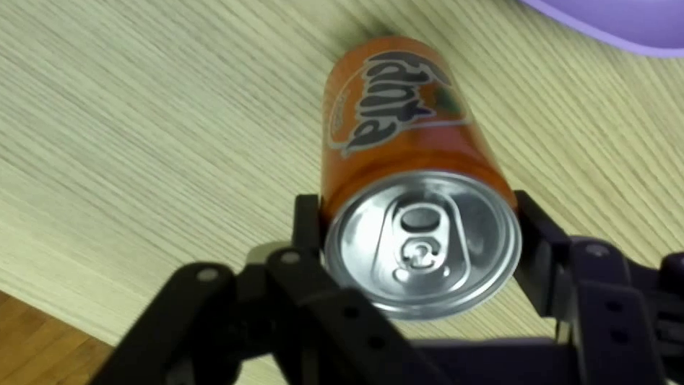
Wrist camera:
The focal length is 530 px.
How far back from the orange Fanta can at (414, 154) is the surface at (310, 85) along the optical axis?
Answer:
10.7cm
Does the surface at (230, 170) or the surface at (362, 121) sit farther from the camera?
Answer:
the surface at (230, 170)
Which of these two is further from the camera: the surface at (109, 205), the surface at (368, 89)?
Answer:
the surface at (109, 205)
Between the surface at (128, 222) and the surface at (102, 17), which is further from where the shot was taken?
Answer:
the surface at (128, 222)
Work out how far the surface at (230, 170) is from the orange Fanta can at (414, 154).
Answer:
15.5cm
